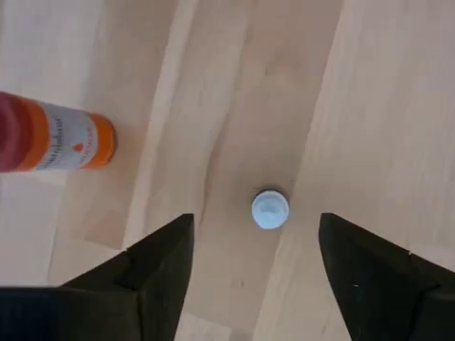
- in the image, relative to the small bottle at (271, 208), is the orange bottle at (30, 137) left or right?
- left
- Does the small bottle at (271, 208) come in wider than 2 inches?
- no
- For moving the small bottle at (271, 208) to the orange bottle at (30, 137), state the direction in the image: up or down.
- up
